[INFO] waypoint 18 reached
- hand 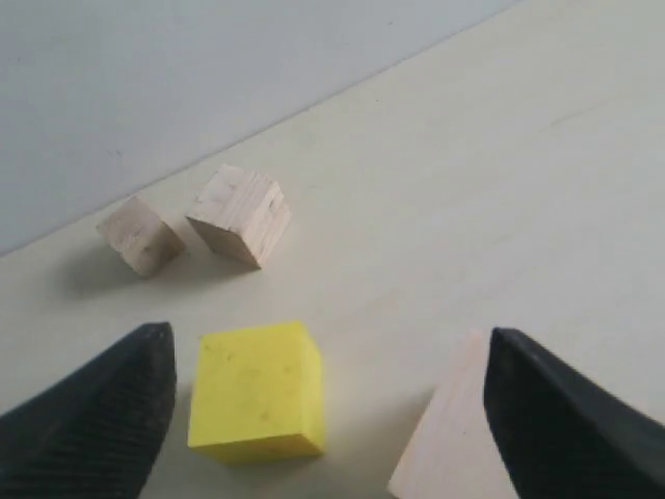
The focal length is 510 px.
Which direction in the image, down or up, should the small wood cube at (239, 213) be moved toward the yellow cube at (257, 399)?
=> down
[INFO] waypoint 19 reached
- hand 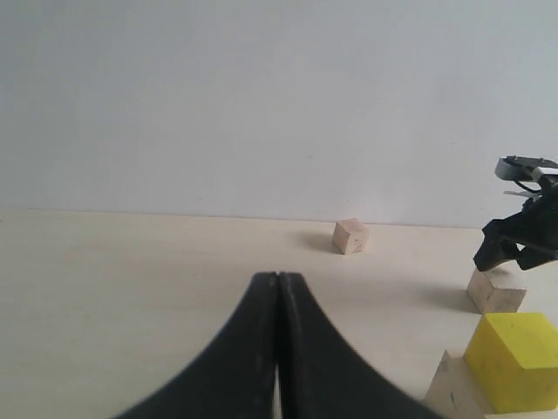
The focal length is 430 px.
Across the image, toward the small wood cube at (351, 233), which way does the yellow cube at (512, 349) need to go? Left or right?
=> left
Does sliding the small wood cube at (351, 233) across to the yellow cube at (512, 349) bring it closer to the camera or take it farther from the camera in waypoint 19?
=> closer
